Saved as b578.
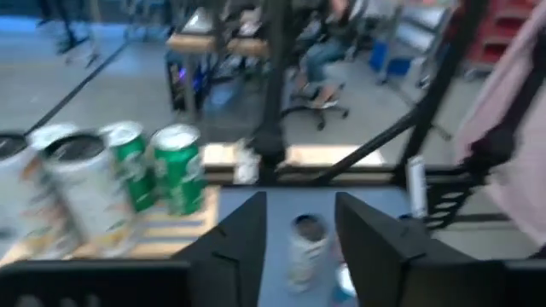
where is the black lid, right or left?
left
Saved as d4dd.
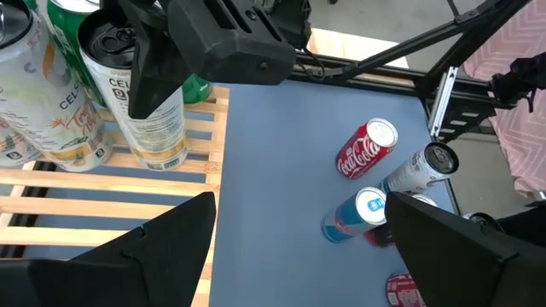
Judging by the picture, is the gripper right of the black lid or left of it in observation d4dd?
right
